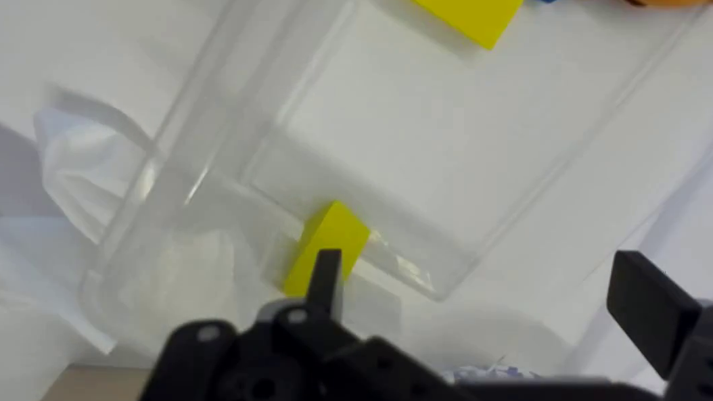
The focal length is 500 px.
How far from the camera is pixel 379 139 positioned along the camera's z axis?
26.9 cm

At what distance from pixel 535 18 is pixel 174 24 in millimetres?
177

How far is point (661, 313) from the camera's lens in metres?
0.126

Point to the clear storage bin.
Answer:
(431, 122)

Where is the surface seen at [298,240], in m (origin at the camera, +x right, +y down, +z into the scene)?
(-0.034, 0.024, 0.293)

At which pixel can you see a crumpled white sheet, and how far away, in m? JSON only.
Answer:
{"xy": [82, 162], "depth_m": 0.263}

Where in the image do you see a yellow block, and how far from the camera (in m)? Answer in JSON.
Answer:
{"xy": [457, 3], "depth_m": 0.225}

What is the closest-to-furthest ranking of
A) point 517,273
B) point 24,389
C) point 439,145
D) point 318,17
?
point 318,17
point 439,145
point 517,273
point 24,389

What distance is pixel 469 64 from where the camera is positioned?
0.255 metres

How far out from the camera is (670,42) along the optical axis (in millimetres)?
252

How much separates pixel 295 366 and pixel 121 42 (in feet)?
0.678

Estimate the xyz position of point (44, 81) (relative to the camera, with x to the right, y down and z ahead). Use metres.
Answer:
(-0.154, -0.059, 0.256)

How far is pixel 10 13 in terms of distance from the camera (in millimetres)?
244

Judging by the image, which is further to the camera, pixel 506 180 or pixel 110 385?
pixel 110 385

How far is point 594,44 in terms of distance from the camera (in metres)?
0.251

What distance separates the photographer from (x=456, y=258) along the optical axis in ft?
0.981

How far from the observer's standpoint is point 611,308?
0.509 ft

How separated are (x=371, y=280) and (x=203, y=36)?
0.537 ft

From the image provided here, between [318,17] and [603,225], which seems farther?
[603,225]

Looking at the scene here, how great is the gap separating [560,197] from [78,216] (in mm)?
263
